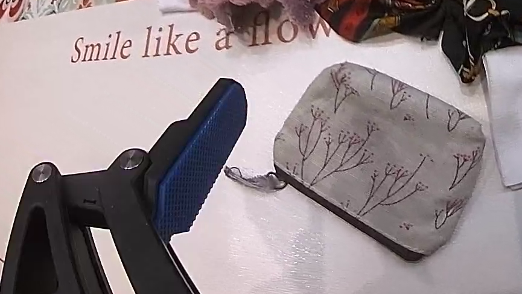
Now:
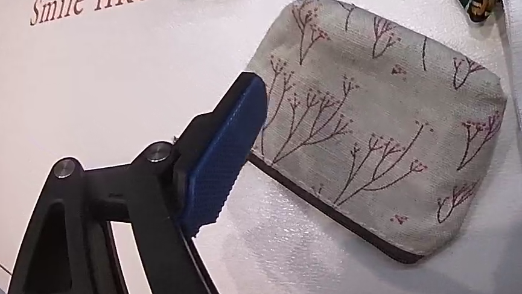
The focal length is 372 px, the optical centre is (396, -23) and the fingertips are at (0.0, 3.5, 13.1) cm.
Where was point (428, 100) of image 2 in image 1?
[429, 139]
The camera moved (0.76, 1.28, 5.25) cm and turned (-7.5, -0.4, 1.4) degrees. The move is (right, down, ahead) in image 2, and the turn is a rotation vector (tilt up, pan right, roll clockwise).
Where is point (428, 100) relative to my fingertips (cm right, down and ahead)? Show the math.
Match in image 1: (429, 139)
Lens distortion: too large to triangulate
Depth by eye ~ 12.2 cm
Right of the camera ~ 1.1 cm
Down from the camera ~ 4.2 cm
Offset = (right, down, depth) - fingertips = (1.1, 4.2, 12.2) - (0.0, 3.5, 13.1) = (1.1, 0.7, -0.9) cm
Between the fingers? yes
